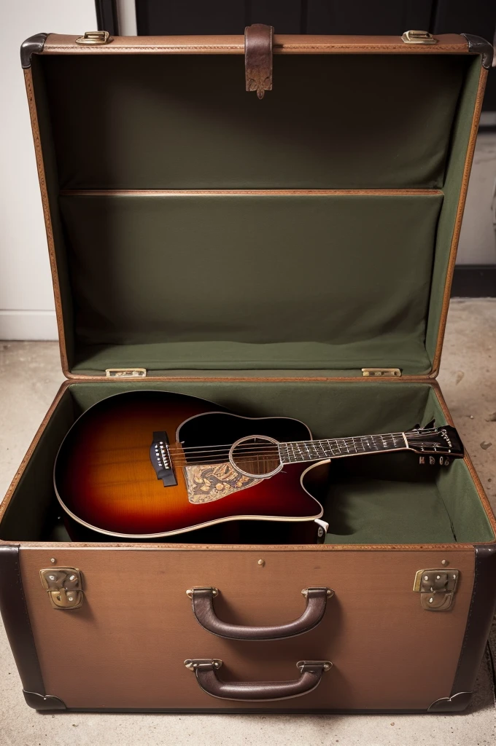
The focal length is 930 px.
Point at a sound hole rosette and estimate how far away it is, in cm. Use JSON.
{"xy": [255, 457], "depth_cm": 232.9}
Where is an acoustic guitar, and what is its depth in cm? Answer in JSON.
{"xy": [203, 465], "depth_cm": 229.0}
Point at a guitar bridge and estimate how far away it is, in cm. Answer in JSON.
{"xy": [162, 459], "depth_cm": 228.8}
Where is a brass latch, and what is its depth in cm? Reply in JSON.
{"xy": [436, 588], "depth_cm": 197.8}
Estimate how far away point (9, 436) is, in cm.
303.2
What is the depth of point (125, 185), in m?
2.396
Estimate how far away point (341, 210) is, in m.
2.393
